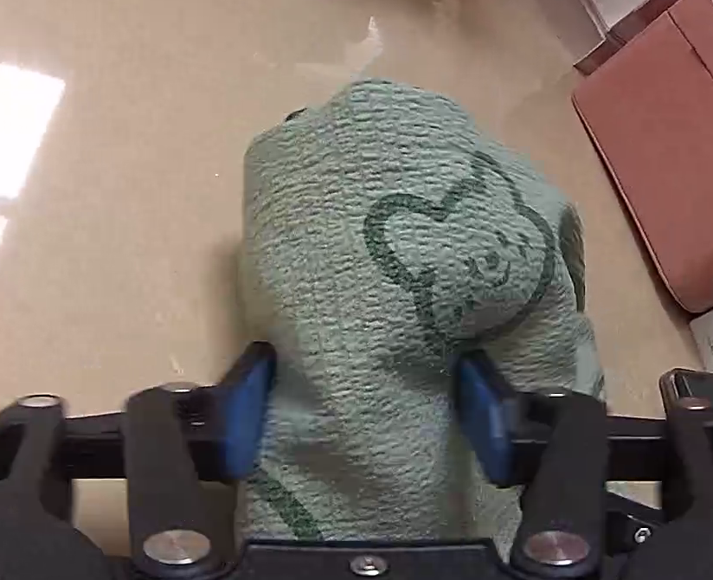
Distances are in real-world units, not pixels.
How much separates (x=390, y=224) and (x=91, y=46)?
0.389 feet

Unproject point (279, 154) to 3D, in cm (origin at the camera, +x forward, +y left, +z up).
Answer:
(14.3, 1.8, 3.0)

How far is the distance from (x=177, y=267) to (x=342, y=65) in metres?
0.132

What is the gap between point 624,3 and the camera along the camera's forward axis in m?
0.442

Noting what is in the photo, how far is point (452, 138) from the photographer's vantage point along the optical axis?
0.149 meters

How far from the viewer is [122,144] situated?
17.4 cm

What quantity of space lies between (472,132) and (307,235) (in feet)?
0.172

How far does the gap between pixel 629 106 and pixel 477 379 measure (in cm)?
32.7

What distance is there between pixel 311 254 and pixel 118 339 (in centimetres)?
5.5

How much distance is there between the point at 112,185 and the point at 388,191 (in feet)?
0.263

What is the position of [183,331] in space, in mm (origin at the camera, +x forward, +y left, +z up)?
(163, 44, -11)

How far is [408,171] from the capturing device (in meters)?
0.139

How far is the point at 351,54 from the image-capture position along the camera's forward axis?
26.8cm

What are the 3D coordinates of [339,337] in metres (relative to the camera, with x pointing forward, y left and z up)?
(0.129, 0.003, -0.009)

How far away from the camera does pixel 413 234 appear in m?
0.134

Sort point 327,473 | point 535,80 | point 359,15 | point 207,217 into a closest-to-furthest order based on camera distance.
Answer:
point 327,473
point 207,217
point 359,15
point 535,80

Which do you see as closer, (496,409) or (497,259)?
(496,409)

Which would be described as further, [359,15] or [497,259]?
[359,15]

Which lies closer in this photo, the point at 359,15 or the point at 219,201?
the point at 219,201

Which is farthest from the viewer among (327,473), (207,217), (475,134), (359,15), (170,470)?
(359,15)

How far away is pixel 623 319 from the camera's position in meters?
0.318

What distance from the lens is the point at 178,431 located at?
0.298ft

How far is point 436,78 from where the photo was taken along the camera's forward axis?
12.04 inches
